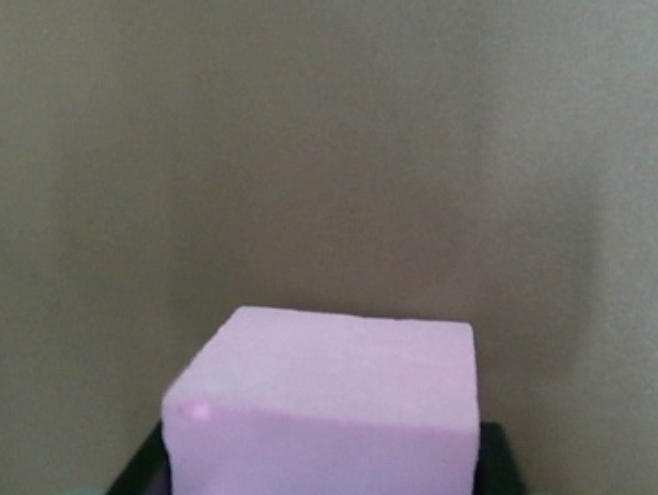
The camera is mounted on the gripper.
lens-to-pink block at (325, 468) distance = 129 mm
estimated depth of point (565, 94) = 166 mm
estimated depth of point (370, 56) = 177 mm
